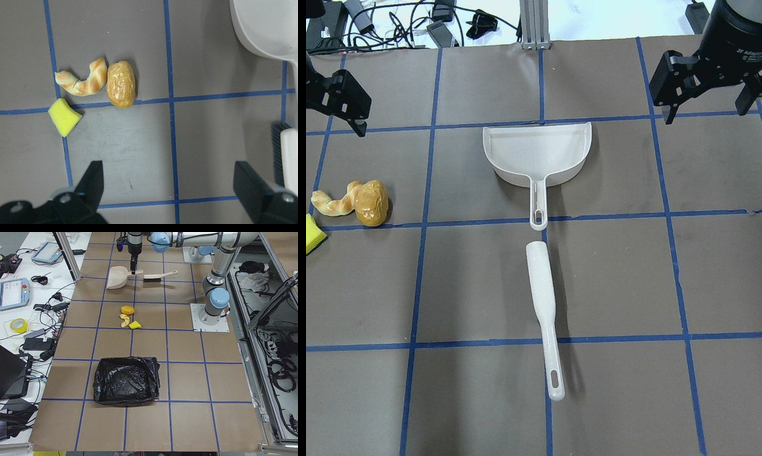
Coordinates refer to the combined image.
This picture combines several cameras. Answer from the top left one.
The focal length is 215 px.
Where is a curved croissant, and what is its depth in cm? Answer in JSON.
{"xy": [85, 88], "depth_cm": 42.0}
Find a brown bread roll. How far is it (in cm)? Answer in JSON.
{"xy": [121, 84], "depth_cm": 39.6}
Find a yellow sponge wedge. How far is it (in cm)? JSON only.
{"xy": [65, 116], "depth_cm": 43.0}
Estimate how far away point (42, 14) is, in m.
0.426
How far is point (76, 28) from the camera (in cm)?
43.1
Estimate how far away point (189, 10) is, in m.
0.430
